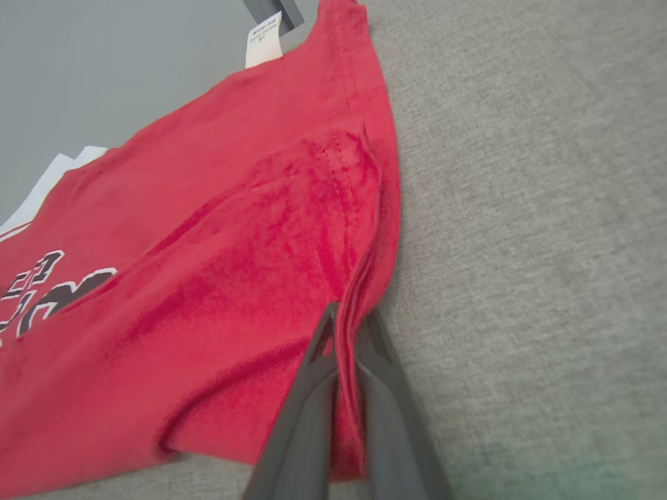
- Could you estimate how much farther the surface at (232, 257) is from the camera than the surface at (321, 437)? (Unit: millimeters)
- around 56 mm
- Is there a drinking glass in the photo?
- No, there is not.
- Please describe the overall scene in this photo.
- A red fabric garment with dark, white-outlined lettering lies on a grey textured surface. The dark fingers of a gripper reach in from the bottom edge and meet the edge of the fabric. A small white tag is visible near the top of the garment.
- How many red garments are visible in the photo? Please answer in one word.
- One
